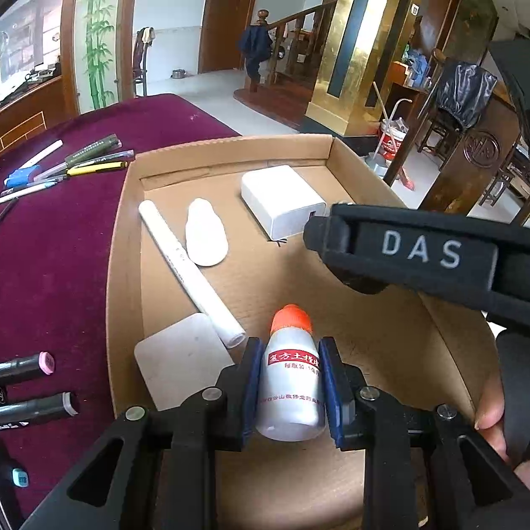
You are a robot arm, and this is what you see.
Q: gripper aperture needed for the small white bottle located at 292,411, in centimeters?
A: ~2.4 cm
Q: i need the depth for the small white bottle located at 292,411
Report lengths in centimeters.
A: ~8.2 cm
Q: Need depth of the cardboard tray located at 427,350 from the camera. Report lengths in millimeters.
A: ~156 mm
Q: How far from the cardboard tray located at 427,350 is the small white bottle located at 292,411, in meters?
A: ~0.119 m
